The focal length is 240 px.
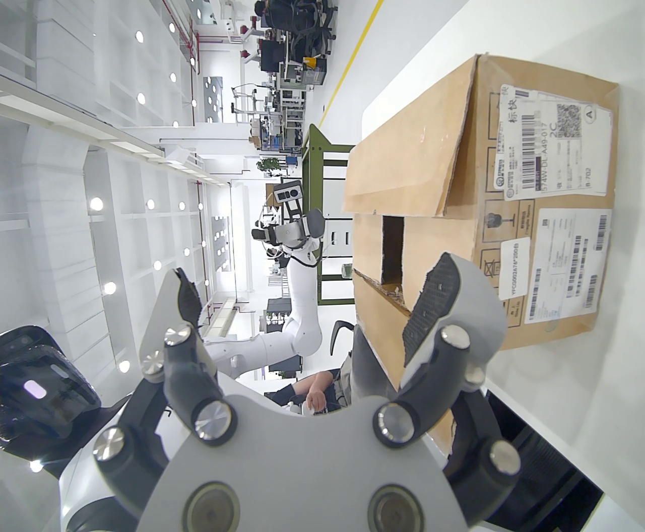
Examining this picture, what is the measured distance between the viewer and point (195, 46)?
5.823 m

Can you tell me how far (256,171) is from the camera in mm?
6517

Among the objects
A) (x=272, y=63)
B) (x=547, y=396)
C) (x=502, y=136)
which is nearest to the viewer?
(x=502, y=136)

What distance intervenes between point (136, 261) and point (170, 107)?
3.781 metres

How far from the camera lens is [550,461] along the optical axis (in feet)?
1.606

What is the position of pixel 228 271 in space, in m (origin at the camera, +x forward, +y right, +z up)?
(7.043, -2.506, -0.469)

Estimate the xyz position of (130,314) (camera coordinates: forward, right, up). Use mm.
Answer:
(4600, -3580, -1148)

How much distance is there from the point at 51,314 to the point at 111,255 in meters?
1.334

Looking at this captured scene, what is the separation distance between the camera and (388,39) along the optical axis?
179.2cm

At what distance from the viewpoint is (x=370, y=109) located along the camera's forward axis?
2.448 feet

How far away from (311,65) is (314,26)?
1.595 ft

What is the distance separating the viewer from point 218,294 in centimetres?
702.4

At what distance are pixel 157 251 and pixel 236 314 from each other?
2.608 metres

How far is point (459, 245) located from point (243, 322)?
7.006 m

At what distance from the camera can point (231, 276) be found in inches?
277.16

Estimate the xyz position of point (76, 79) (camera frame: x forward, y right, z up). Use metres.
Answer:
(3.343, -3.649, 2.735)

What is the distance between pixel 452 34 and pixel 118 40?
250.35 inches

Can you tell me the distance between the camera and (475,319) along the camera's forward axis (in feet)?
0.242

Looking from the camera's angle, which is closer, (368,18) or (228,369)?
(228,369)

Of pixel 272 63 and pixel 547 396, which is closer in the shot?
pixel 547 396

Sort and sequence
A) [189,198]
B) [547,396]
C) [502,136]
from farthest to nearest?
[189,198] → [547,396] → [502,136]

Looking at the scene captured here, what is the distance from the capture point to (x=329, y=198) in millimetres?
2068

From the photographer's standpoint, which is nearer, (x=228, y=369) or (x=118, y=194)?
(x=228, y=369)
